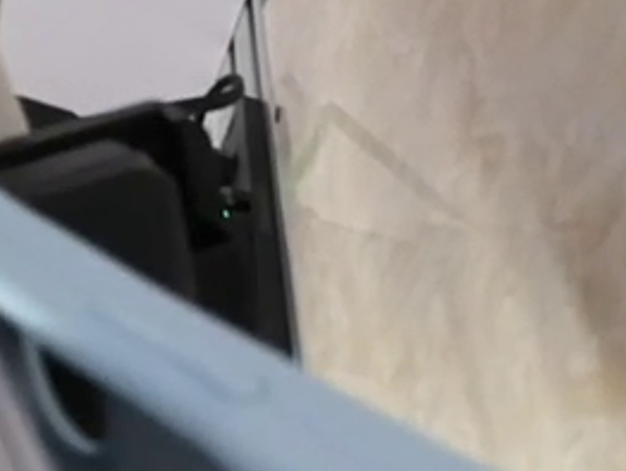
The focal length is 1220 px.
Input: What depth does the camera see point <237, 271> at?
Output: ~0.453 m.
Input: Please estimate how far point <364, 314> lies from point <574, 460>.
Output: ~0.140 m.
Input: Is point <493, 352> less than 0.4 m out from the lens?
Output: Yep.
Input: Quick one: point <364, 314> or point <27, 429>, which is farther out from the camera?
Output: Point <364, 314>.
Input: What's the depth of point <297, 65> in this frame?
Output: ~0.523 m.
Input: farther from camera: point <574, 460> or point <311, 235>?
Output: Point <311, 235>.
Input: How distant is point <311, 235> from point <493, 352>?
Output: ~0.170 m.
